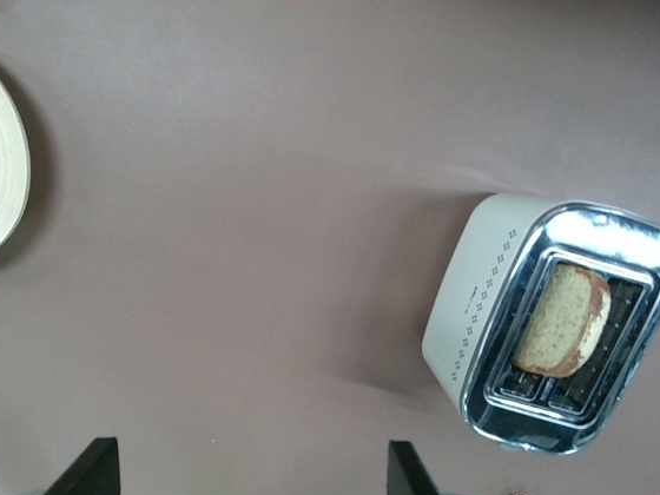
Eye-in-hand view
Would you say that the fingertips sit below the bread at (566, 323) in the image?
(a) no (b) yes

(b)

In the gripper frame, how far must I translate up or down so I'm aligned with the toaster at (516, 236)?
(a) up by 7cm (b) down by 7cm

(a)

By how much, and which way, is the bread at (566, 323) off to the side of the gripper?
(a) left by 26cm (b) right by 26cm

(b)

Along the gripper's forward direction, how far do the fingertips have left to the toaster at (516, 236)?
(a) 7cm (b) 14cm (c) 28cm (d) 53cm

(c)

